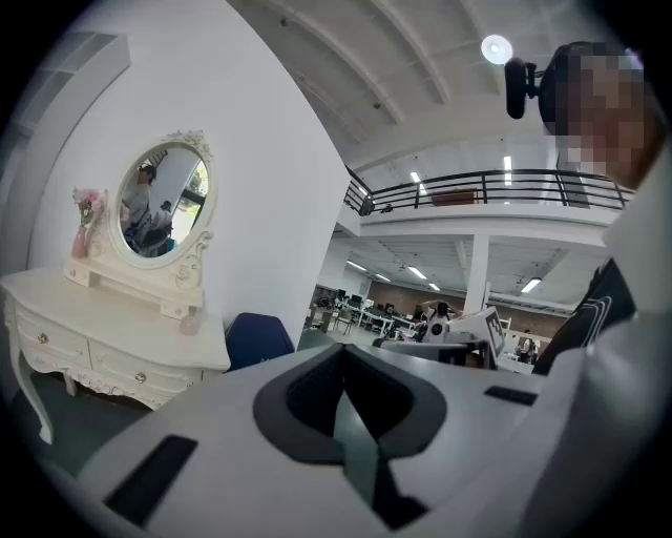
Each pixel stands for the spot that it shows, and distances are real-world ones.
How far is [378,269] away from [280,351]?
16.713ft

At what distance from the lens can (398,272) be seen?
5.609 m

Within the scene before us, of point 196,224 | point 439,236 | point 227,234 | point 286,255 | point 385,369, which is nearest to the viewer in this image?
point 385,369

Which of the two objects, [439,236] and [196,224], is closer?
[196,224]

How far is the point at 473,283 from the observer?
5.881ft

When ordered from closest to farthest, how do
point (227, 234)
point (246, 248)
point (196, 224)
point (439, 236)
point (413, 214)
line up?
point (196, 224) → point (227, 234) → point (246, 248) → point (439, 236) → point (413, 214)

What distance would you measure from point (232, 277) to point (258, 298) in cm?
20.2

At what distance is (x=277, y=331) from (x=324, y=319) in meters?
4.205

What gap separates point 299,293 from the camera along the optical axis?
42.77 inches

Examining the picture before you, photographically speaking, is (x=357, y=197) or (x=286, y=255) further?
(x=357, y=197)

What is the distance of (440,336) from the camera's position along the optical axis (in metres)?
0.192

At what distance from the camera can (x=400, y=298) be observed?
6219 millimetres

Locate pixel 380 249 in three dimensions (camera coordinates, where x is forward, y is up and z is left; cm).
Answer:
(456.3, 55.1, -124.9)

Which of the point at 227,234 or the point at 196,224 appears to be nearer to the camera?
the point at 196,224

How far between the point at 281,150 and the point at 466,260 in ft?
14.641

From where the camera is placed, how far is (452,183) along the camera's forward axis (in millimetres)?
2739

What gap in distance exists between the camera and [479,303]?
1655 mm

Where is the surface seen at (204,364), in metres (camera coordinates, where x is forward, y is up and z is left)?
(0.369, -0.306, 0.426)

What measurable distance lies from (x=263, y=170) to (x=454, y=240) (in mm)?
2963

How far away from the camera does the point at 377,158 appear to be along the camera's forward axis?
407.9cm

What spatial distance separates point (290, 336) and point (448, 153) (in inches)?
237.29

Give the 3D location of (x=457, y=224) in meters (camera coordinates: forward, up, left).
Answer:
(2.181, 0.715, -1.936)

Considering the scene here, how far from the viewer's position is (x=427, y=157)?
161.65 inches
